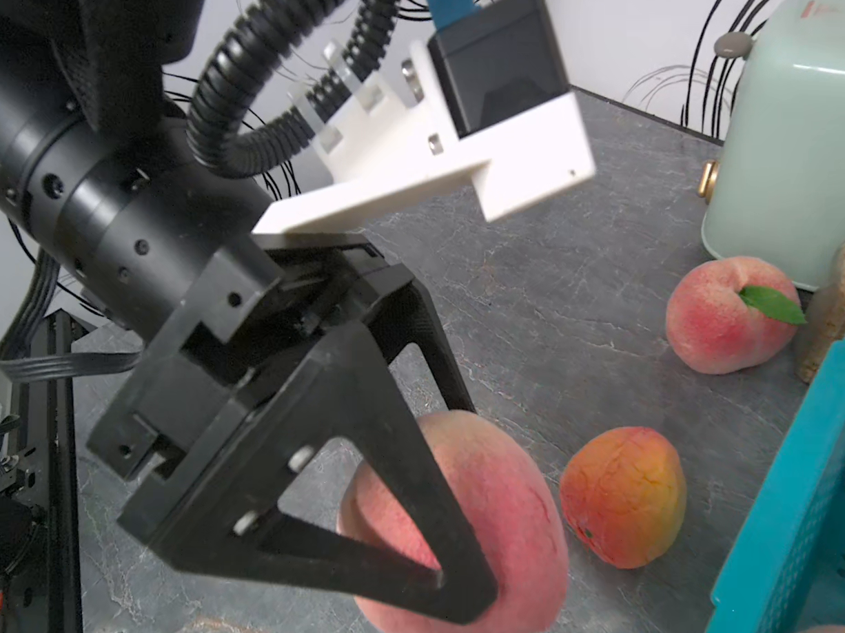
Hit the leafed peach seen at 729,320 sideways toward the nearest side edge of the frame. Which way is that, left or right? right
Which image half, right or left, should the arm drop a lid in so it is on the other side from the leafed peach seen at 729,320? left
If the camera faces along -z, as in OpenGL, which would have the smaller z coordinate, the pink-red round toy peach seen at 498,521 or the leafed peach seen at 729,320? the leafed peach
